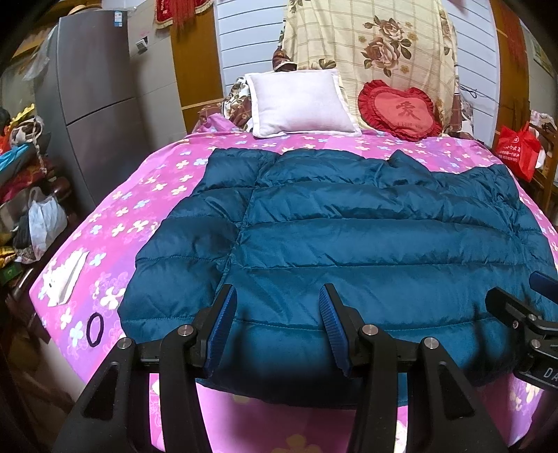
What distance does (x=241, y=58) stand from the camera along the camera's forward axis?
3.009ft

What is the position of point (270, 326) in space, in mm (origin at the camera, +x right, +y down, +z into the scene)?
(-6, 62, 134)

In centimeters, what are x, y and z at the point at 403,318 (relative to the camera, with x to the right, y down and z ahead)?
(8.1, 5.5, 11.5)

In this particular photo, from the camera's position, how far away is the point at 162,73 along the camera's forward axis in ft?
3.324

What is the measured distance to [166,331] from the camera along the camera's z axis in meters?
0.133

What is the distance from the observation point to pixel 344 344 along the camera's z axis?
0.244 ft

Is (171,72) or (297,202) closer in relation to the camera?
(297,202)

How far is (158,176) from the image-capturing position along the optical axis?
0.528 m

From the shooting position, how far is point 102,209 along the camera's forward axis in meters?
0.434

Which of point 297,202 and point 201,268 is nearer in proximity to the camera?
point 201,268

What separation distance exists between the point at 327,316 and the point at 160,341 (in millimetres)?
83

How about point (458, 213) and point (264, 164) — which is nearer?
point (458, 213)

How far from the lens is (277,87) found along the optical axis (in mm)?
719

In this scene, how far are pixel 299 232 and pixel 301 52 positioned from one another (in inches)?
38.55

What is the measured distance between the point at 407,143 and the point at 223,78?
3.522ft

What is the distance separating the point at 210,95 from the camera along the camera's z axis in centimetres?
107.5

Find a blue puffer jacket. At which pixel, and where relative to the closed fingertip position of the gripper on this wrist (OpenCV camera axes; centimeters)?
(366, 244), offset (7.0, -2.6, 3.2)

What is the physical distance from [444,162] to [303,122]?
1.703 feet

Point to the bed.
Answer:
[140,195]
